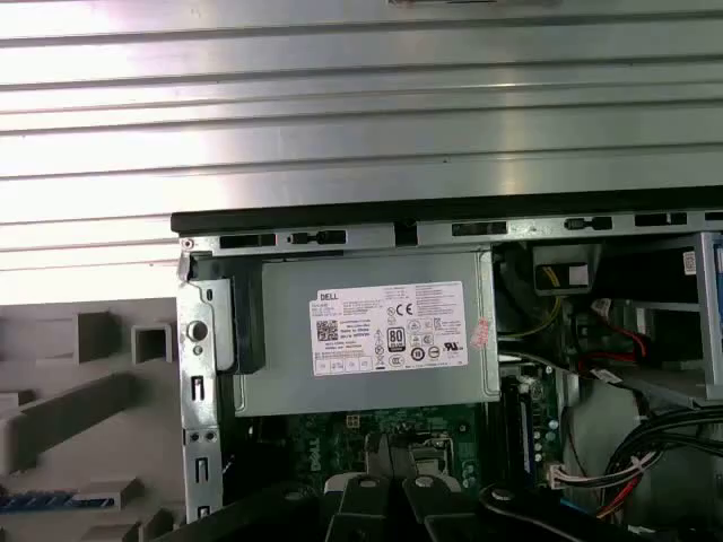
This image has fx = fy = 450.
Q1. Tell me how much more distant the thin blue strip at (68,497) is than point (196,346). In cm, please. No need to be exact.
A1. approx. 14 cm

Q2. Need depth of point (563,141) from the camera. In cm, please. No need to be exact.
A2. approx. 39 cm

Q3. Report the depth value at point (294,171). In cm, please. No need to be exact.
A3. approx. 38 cm

